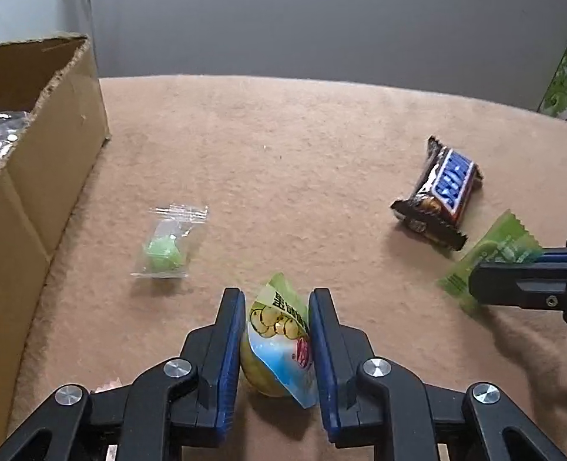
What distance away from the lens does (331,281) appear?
0.499 feet

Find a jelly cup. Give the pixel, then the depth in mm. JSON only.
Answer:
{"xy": [277, 338], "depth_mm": 99}

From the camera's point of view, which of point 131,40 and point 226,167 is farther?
point 131,40

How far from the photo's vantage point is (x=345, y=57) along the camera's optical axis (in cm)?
64.8

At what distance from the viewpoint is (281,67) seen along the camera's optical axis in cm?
65.9

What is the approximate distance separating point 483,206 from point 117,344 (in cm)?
20.1

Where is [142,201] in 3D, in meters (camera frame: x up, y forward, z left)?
(0.013, 0.167, 0.069)

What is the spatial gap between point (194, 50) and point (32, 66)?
1.704 feet

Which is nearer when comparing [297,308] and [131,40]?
[297,308]

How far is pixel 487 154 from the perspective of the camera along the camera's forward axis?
0.22 metres

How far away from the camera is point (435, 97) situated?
0.861 feet

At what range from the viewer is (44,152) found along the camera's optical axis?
0.12m

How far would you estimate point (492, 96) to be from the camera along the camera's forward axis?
2.405 ft

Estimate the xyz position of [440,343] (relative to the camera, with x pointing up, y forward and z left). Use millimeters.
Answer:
(-48, 137, -66)

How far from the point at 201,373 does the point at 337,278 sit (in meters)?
0.09

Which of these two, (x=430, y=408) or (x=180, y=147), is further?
(x=180, y=147)

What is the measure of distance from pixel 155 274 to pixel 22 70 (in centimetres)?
15.6

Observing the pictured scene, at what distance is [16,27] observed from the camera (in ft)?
1.14
